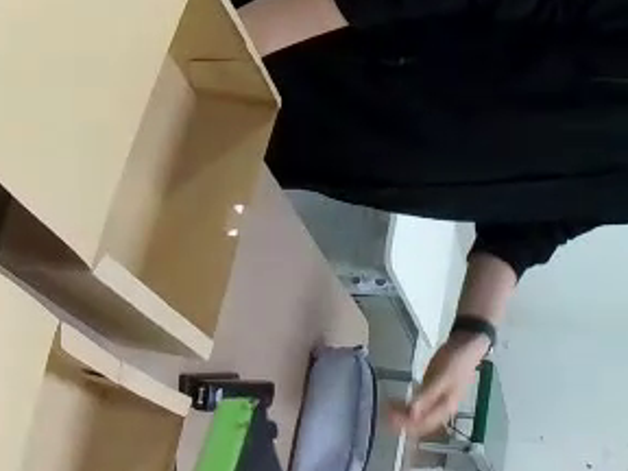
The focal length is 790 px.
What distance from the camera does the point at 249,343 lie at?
87.9 cm

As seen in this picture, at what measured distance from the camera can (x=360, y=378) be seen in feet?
3.539

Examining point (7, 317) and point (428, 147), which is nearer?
point (7, 317)

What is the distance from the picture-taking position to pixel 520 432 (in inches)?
150.18

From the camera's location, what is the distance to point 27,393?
0.399m

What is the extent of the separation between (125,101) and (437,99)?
17.63 inches

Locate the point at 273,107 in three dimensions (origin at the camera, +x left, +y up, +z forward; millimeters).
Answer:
(37, 112, 695)

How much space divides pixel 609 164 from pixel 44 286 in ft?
1.983

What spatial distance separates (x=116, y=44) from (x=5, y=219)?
0.446 ft

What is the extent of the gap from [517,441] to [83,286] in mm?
3648

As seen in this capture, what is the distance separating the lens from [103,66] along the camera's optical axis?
0.440 m

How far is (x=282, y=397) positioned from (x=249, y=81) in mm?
455

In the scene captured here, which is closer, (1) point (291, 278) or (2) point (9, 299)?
(2) point (9, 299)

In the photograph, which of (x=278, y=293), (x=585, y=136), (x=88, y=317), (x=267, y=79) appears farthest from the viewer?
(x=278, y=293)

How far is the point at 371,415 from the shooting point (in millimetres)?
1083

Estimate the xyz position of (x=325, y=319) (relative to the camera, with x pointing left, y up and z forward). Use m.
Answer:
(-0.015, -0.118, 1.116)

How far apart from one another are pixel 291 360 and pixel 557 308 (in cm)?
324.1

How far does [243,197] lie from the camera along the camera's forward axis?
66.6 centimetres

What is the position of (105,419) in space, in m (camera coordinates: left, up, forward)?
(0.169, -0.145, 0.607)

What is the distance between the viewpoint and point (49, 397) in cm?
54.9

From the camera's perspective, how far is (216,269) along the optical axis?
644 mm

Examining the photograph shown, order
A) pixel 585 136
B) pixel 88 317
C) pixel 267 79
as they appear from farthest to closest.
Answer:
pixel 585 136, pixel 267 79, pixel 88 317
